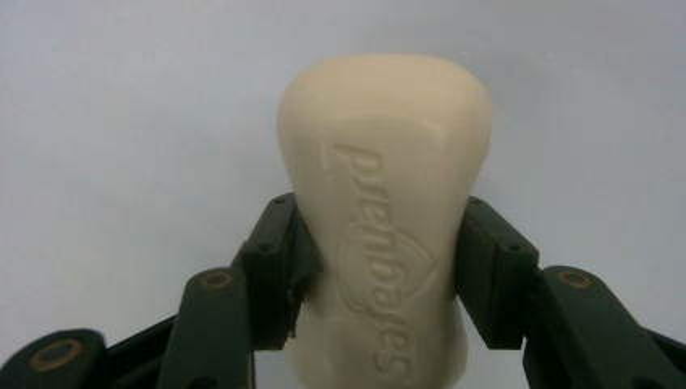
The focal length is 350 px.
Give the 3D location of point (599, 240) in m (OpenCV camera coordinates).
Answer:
(0.105, 0.019, 0.143)

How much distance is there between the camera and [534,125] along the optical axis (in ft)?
0.450

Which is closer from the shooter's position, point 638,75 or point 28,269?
point 638,75

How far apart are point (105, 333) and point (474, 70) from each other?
195mm

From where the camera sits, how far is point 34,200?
5.92 inches

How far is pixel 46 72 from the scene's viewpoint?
0.142 metres

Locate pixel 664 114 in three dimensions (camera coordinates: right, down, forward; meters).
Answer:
(0.124, -0.031, 0.135)

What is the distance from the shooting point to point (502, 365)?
0.497 feet

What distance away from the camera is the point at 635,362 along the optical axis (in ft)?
0.162

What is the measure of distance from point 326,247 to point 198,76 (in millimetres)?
96

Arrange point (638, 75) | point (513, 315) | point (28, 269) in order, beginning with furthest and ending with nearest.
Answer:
point (28, 269), point (638, 75), point (513, 315)

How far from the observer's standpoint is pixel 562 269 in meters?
0.071

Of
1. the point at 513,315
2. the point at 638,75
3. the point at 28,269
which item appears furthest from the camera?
the point at 28,269

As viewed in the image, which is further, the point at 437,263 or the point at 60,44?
the point at 60,44

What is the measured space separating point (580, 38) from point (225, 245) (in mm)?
162

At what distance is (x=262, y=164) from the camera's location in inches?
5.67

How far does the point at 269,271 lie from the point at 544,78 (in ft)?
0.416

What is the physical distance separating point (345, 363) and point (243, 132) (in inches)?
3.79

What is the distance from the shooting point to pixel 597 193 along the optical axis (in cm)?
14.0

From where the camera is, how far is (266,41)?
0.447ft

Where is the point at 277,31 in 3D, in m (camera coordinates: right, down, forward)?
(-0.025, -0.063, 0.136)

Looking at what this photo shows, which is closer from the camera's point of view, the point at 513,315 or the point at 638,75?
the point at 513,315
